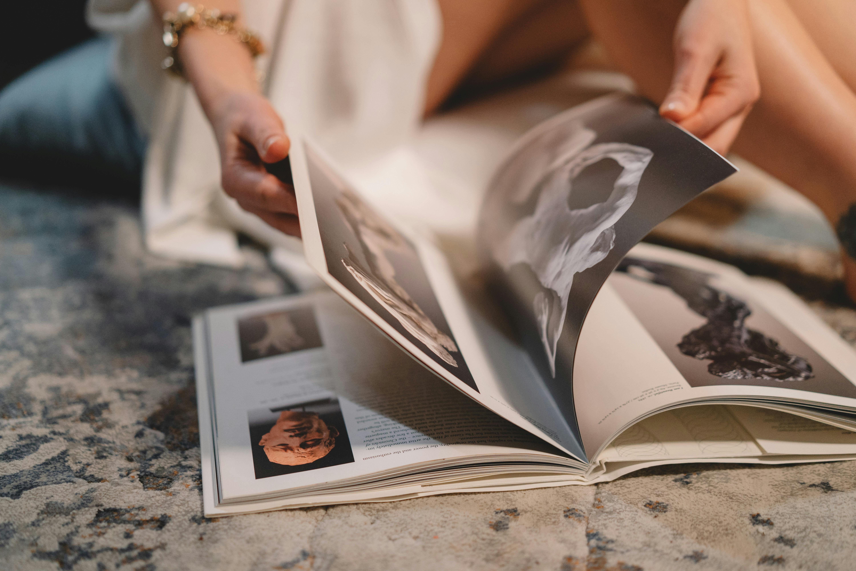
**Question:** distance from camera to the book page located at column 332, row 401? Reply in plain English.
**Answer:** The depth is 0.363m.

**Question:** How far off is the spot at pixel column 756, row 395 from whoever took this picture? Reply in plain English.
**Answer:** About 0.326m.

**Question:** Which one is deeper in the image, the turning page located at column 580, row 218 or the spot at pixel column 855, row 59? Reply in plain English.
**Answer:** The spot at pixel column 855, row 59 is deeper.

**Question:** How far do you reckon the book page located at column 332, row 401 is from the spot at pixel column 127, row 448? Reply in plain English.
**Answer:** That's roughly 0.116m.

